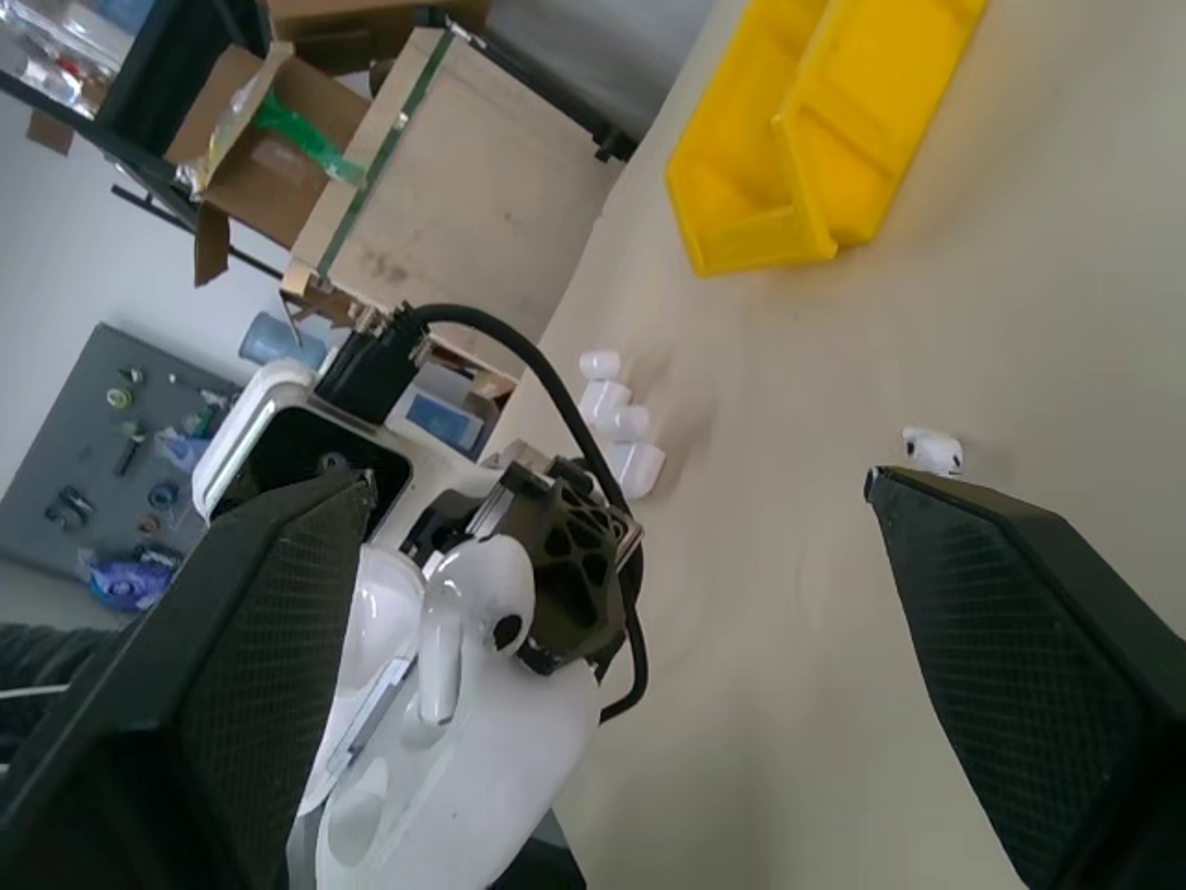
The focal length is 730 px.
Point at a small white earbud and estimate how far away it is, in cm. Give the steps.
Position in the image: (933, 449)
Opposite edges: (905, 443), (962, 460)
Apparent span = √((962 - 905)² + (460 - 443)²) = 59 px
Actual span ≈ 2.0 cm
Depth = focal length · actual span / apparent span = 730 · 2.0 / 59 = 24.7 cm
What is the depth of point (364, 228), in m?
1.016
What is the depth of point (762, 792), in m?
0.274
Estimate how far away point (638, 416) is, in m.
0.459
